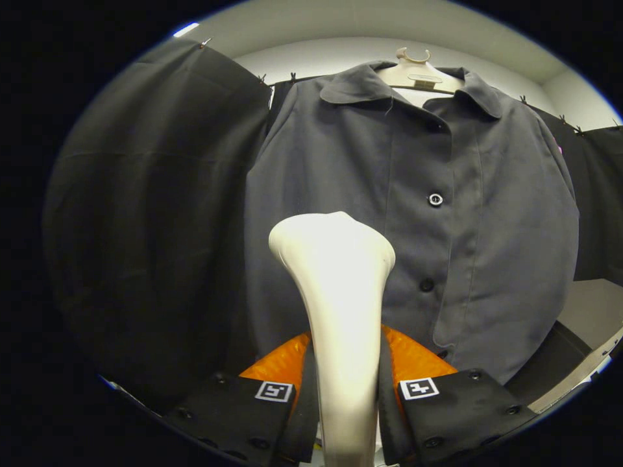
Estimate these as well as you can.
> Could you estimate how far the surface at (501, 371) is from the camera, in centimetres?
13.0 centimetres.
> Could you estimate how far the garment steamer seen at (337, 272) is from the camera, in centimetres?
12.0 centimetres.
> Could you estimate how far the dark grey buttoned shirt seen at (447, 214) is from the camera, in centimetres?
17.5 centimetres.
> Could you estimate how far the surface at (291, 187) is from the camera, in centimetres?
23.3 centimetres.
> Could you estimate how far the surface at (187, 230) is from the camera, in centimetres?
63.4 centimetres.
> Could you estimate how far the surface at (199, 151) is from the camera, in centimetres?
64.5 centimetres.
